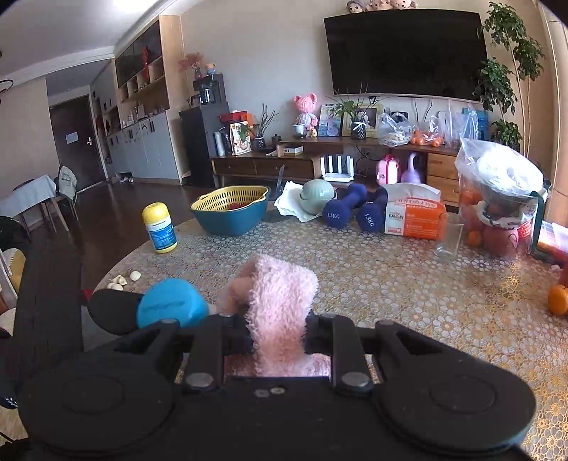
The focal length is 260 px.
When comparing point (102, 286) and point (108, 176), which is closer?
point (102, 286)

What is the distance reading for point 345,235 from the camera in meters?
0.557

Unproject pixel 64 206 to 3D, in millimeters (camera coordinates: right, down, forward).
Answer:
(-3021, -494, 2776)

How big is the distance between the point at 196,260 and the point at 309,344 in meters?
0.472

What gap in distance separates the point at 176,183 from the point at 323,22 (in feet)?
8.459

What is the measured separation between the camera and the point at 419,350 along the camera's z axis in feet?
0.235

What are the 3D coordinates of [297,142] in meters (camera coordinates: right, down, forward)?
(0.142, -0.773, 1.957)

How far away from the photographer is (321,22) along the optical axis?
1.577 meters

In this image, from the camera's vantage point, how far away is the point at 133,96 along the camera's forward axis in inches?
125.44

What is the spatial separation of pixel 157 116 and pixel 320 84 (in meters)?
2.126

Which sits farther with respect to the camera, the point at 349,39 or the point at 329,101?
the point at 329,101

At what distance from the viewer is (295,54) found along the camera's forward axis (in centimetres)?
186.9

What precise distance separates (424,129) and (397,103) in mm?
322

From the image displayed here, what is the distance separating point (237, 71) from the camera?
7.493 feet

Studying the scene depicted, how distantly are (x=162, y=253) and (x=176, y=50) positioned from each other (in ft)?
10.465

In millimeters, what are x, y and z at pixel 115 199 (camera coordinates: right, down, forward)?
(-2366, -612, 3273)

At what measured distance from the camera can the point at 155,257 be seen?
0.570 metres

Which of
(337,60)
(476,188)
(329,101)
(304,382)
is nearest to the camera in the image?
(304,382)

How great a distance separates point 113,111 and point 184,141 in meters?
2.345

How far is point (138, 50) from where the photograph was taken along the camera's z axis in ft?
8.561

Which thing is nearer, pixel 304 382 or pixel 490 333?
pixel 304 382

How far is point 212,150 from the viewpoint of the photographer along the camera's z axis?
2.562 metres

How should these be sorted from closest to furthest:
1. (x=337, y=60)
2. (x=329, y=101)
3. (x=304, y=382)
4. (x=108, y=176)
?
(x=304, y=382) < (x=337, y=60) < (x=329, y=101) < (x=108, y=176)
